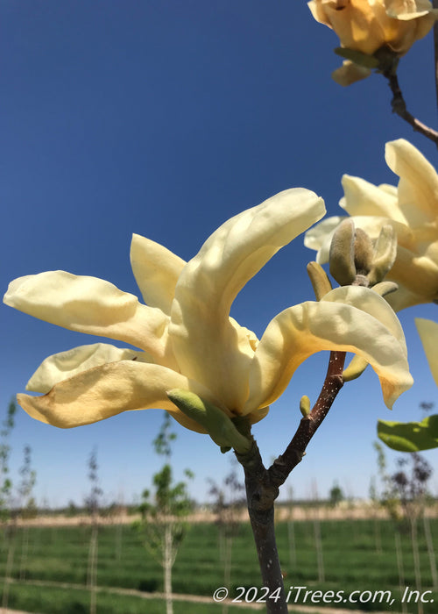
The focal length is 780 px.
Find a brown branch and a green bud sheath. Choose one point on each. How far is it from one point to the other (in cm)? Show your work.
Brown branch: pixel (274, 480), depth ~ 24.6 cm
Green bud sheath: pixel (210, 420), depth ~ 25.5 cm
Gap in the image plane ~ 2.7 cm
Depth gap = 25.5 - 24.6 = 0.9 cm
Distance = sqrt(gap in the image plane**2 + depth gap**2) = sqrt(2.7**2 + 0.9**2) = 2.8 cm
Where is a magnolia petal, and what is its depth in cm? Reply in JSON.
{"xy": [223, 283], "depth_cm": 25.8}
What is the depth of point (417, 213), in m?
0.368
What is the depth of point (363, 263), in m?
0.279
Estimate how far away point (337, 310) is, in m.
0.238
